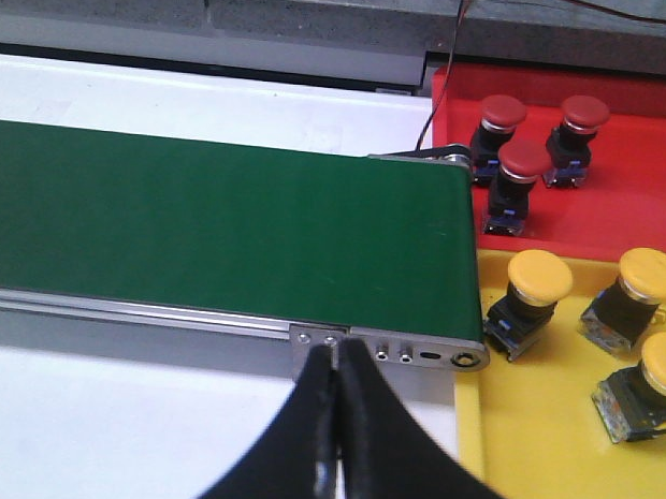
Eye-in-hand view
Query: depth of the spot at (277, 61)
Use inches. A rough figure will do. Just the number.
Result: 22
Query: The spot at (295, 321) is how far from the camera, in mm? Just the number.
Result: 302
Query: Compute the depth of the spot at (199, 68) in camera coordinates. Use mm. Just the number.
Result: 588
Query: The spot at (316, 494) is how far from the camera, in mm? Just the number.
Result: 63
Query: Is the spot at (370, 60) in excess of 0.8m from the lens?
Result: No
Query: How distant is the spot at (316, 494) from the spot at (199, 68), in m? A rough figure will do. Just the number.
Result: 0.59
